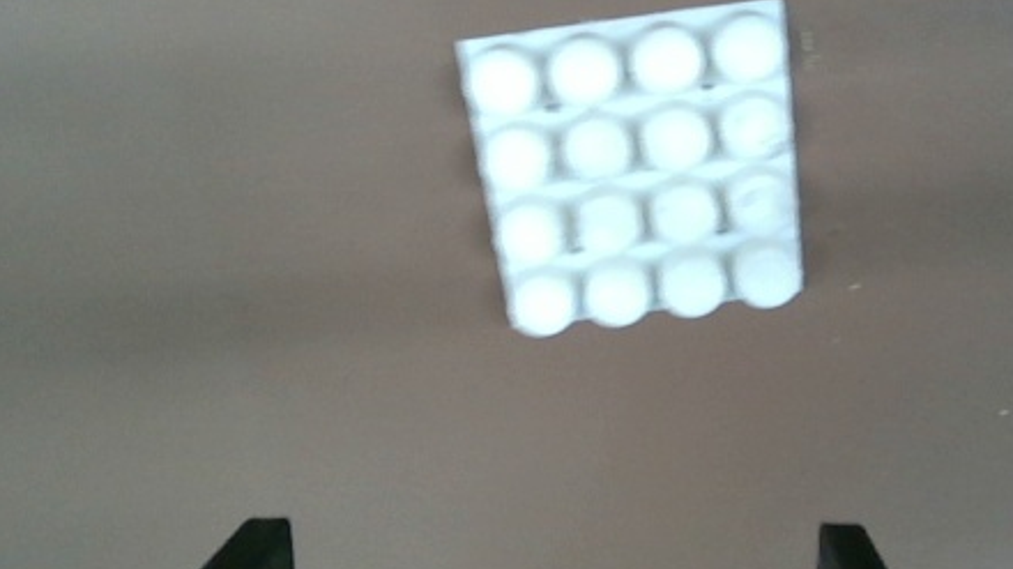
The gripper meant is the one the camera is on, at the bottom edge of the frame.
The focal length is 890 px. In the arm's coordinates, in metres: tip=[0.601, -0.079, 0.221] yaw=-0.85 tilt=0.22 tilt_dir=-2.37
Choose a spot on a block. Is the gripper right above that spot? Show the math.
Block: at (634, 139)
Going straight down, the gripper lands at: (584, 187)
Gap right in the picture ≈ 0.021 m
Gap up in the picture ≈ 0.020 m
Picture right, in the arm's axes = (cos(yaw), sin(yaw)) = (cos(-0.85), sin(-0.85)) = (0.660, -0.751)
Picture up, in the arm's axes = (-sin(yaw), cos(yaw)) = (0.751, 0.660)
Move = gap right × picture right + gap up × picture up = 0.021 × (0.660, -0.751) + 0.020 × (0.751, 0.660) = (0.029, -0.003) m
Target = tip + move = (0.601, -0.079) + (0.029, -0.003) = (0.630, -0.082) m
Distance to move = √(0.029² + (-0.003)²) = 0.029 m
Lined up (within 0.02 m)? 0.029 ≥ 0.02, so no
